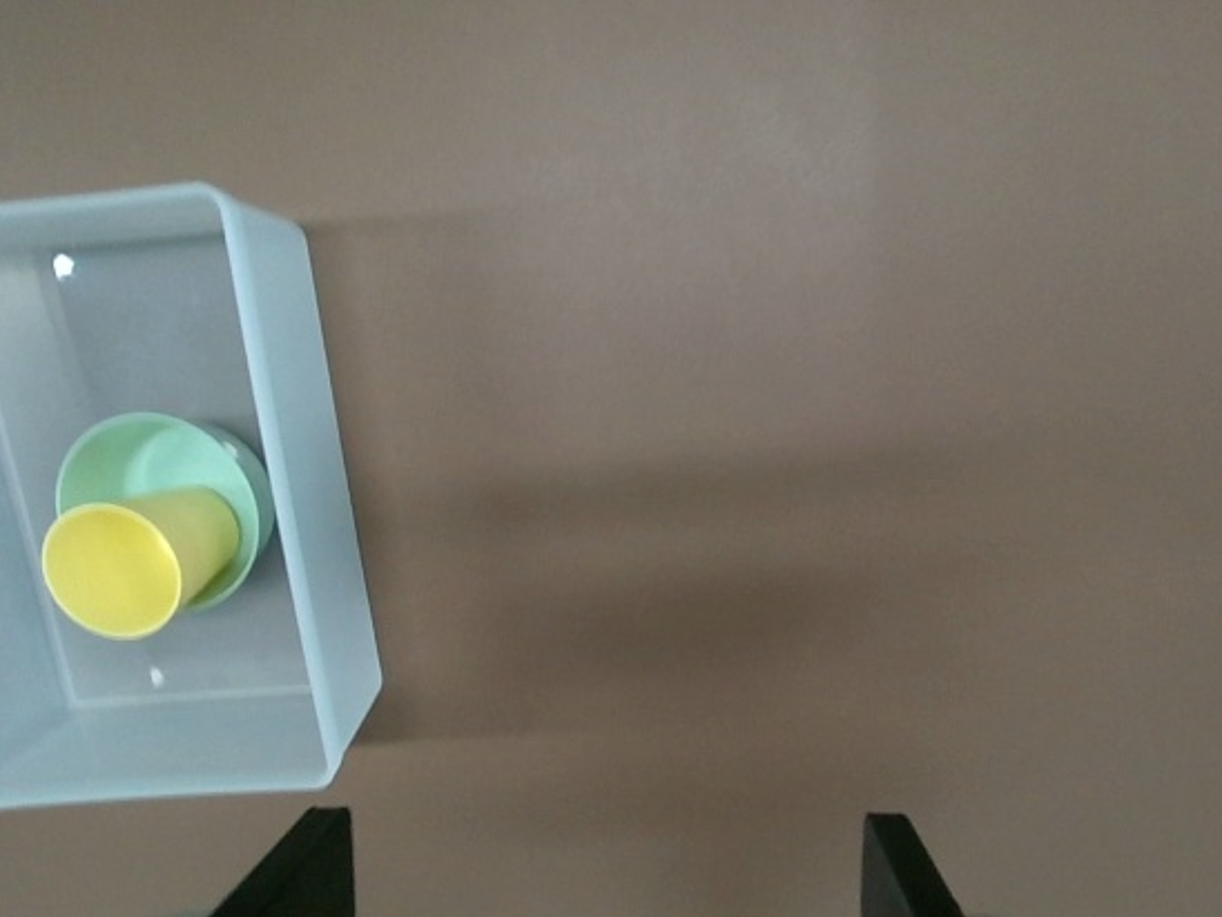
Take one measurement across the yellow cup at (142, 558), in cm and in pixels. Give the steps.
Physical size ≈ 7.5 cm
Edge pixels: (133, 498), (154, 633)
Size in pixels = √((154 - 133)² + (633 - 498)²) = 137 px
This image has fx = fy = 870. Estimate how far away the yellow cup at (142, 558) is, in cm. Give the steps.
Distance = focal length × physical size / size in pixels = 870 × 7.5 / 137 = 47.6 cm
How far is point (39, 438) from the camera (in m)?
0.55
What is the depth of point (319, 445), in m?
0.50
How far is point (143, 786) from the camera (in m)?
0.48
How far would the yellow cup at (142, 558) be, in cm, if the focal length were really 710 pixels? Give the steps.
Distance = focal length × physical size / size in pixels = 710 × 7.5 / 137 = 38.9 cm
